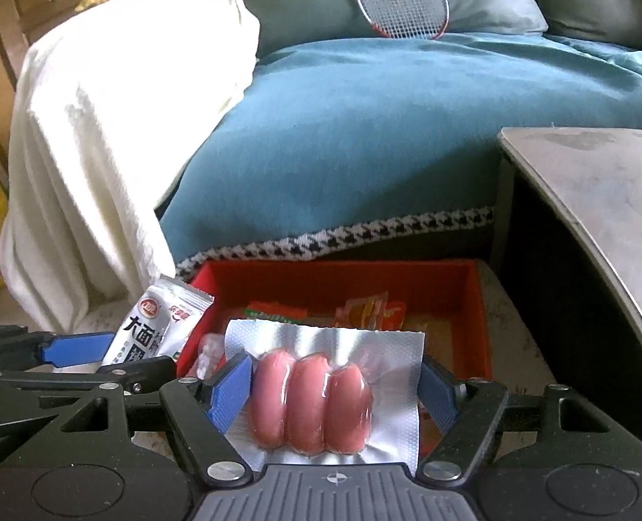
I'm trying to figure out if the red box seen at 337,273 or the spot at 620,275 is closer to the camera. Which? The spot at 620,275 is closer to the camera.
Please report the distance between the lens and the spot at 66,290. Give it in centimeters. 43.6 centimeters, roughly.
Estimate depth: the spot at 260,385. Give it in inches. Roughly 5.0 inches.
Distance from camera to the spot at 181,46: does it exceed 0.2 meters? yes
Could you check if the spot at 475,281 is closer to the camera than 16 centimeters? no
